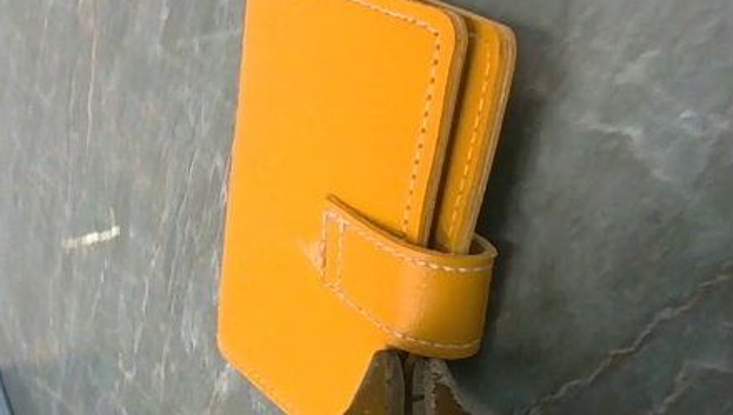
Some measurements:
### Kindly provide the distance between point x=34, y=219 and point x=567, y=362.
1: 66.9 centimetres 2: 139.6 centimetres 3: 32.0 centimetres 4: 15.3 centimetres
3: 32.0 centimetres

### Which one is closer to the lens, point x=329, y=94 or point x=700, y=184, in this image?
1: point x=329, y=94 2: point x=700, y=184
2: point x=700, y=184

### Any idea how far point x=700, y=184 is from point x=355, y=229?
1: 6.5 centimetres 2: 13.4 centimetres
1: 6.5 centimetres

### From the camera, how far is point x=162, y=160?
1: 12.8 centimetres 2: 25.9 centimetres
2: 25.9 centimetres

